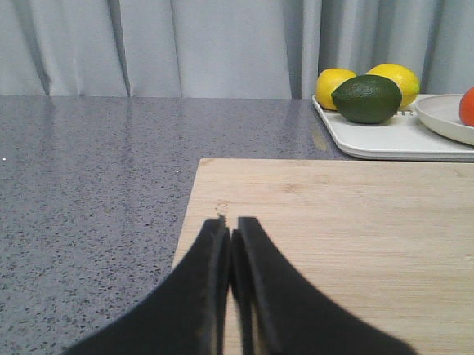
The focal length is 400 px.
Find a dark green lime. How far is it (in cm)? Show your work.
Position in the image: (366, 99)
Endpoints: (360, 76), (376, 123)
Apparent size = √((376 − 360)² + (123 − 76)²) = 50 px
Real size ≈ 6.5 cm
Distance = focal length × real size / apparent size = 400 × 6.5 / 50 = 52.0 cm
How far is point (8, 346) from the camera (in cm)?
20.0
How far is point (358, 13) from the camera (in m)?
0.66
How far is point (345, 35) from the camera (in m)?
0.68
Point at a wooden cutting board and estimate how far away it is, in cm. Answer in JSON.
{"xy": [390, 237], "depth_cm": 26.3}
